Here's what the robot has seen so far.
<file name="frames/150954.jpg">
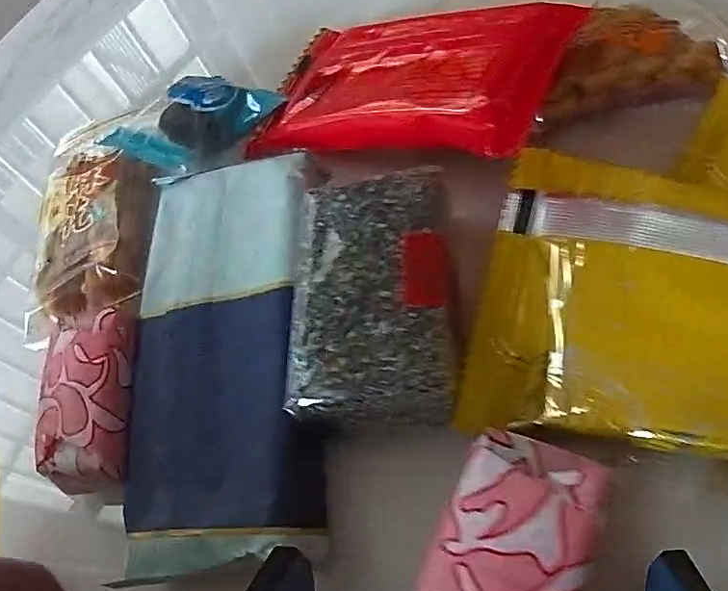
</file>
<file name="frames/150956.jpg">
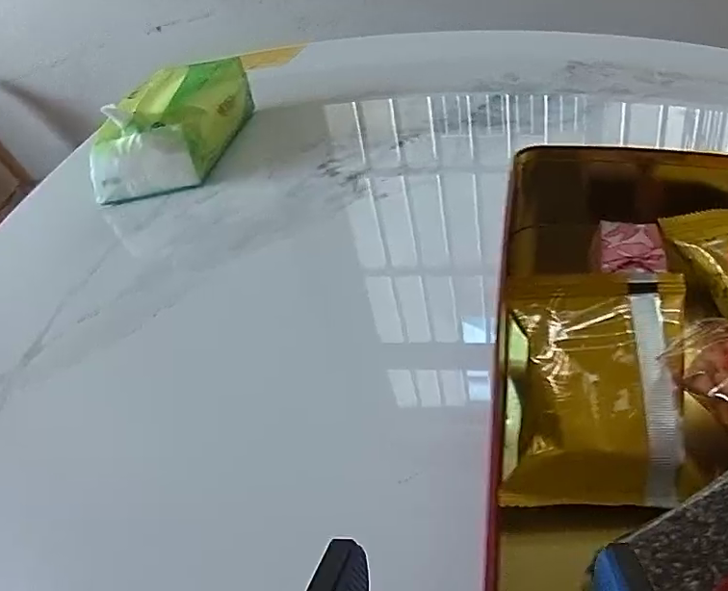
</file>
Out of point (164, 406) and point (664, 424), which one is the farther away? point (164, 406)
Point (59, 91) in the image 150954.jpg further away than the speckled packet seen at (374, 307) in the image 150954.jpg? yes
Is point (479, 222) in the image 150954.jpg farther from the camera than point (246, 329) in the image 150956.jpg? no
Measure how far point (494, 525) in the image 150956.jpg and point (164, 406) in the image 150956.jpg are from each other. 17.6 centimetres
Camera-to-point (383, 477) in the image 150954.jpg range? 13.6 centimetres
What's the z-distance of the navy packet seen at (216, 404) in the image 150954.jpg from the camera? 14.0 centimetres
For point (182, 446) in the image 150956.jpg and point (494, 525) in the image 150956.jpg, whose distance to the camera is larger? point (182, 446) in the image 150956.jpg
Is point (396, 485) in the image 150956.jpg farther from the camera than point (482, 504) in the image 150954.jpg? yes
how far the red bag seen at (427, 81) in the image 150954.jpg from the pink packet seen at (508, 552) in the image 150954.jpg 11.8 centimetres
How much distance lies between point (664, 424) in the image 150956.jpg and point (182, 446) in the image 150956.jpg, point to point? 18.9 centimetres
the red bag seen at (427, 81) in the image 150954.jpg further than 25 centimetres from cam no
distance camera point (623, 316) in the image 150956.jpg 20.8 centimetres
